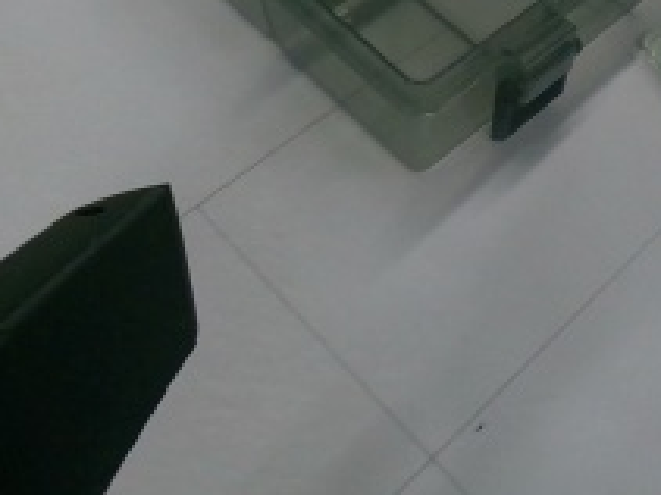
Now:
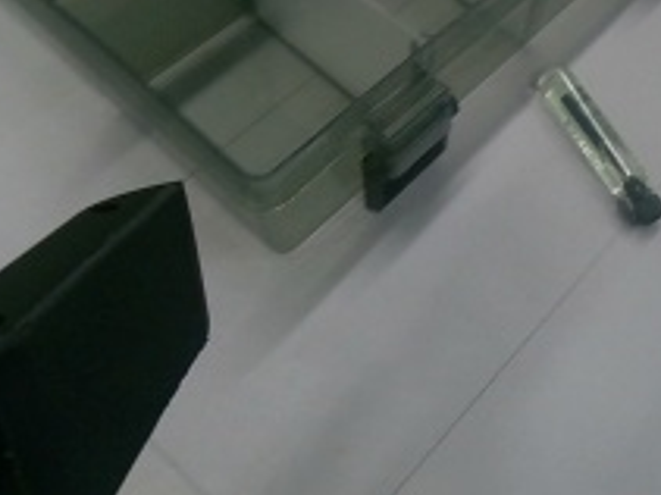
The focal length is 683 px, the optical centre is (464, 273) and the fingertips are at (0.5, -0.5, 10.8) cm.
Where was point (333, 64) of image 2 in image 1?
[461, 19]
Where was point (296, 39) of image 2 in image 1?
out of view
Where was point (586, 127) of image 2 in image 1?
out of view
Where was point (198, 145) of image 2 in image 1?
[371, 59]
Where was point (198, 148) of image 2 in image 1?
[371, 61]
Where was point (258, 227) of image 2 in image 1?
[399, 147]
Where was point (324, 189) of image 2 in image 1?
[458, 115]
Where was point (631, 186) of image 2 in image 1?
out of view
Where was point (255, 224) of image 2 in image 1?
[396, 143]
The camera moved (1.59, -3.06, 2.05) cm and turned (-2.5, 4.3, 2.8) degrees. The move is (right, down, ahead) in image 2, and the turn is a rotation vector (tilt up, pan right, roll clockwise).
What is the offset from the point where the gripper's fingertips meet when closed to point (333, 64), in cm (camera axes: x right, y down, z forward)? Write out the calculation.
In image 1: (461, 19)
Lens distortion: small
Corrected for the turn = (461, 19) rotated by (2.5, -4.3, -2.8) degrees = (396, -15)
Parallax in y = -15 − 64 = -79 px
Pixels from centre = -15 − 273 = -288 px
Depth = (focal length × move down − pixels from centre × move ahead) ÷ parallax = (683 × (-3.06) − (-288) × 2.05) ÷ (-79) = (-2089.98 − (-590.4)) ÷ (-79) = -1499.58 ÷ (-79) = 19.0 cm
Right of the camera = (x − centre x) × depth ÷ focal length = (333 − 464) × 19.0 ÷ 683 = -3.6 cm
Down from the camera = (y − centre y) × depth ÷ focal length = (64 − 273) × 19.0 ÷ 683 = -5.8 cm
From the fingertips = (right, down, depth) − fingertips = (-3.6, -5.8, 19.0) − (0.5, -0.5, 10.8) = (-4.1, -5.3, 8.2) cm
Between the fingers? no
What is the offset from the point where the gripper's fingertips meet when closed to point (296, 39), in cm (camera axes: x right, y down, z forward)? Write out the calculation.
In image 1: out of view, so can't triangulate
Estimated depth ≈ 18.7 cm
Right of the camera = (x − centre x) × depth ÷ focal length = (296 − 464) × 18.7 ÷ 683 = -4.6 cm
Down from the camera = (y − centre y) × depth ÷ focal length = (39 − 273) × 18.7 ÷ 683 = -6.4 cm
From the fingertips = (right, down, depth) − fingertips = (-4.6, -6.4, 18.7) − (0.5, -0.5, 10.8) = (-5.1, -5.9, 7.9) cm
Between the fingers? no
